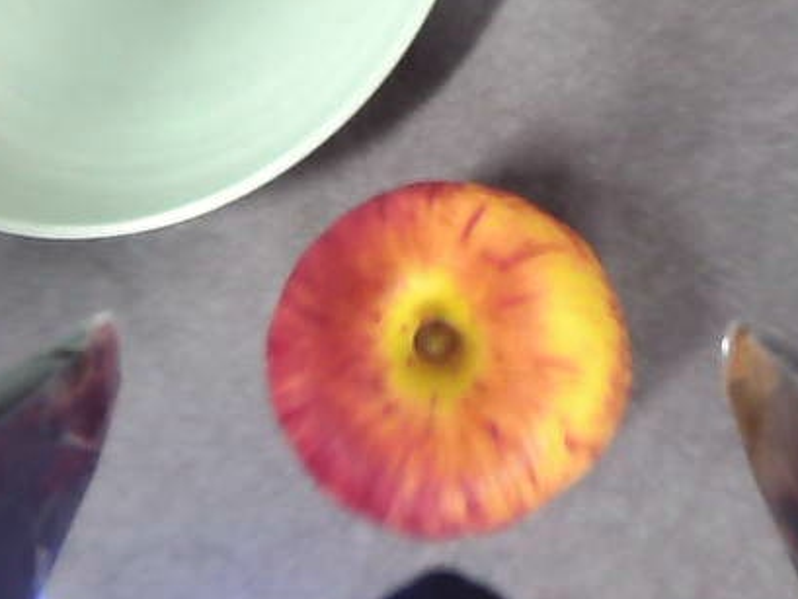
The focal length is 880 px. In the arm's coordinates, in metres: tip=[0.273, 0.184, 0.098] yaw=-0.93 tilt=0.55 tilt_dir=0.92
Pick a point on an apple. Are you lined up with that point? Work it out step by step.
Apple: at (449, 356)
Going straight down, the gripper lands at: (452, 341)
Gap right in the image ≈ 0.000 m
Gap up in the image ≈ -0.002 m
Image right, in the arm's axes = (cos(yaw), sin(yaw)) = (cos(-0.93), sin(-0.93)) = (0.598, -0.802)
Image up, in the arm's axes = (-sin(yaw), cos(yaw)) = (0.802, 0.598)
Move = gap right · image right + gap up · image up = 0.000 · (0.598, -0.802) + (-0.002) · (0.802, 0.598) = (-0.002, -0.001) m
Target = tip + move = (0.273, 0.184) + (-0.002, -0.001) = (0.271, 0.183) m
Distance to move = √((-0.002)² + (-0.001)²) = 0.002 m
Lined up (within 0.02 m)? 0.002 < 0.02, so yes
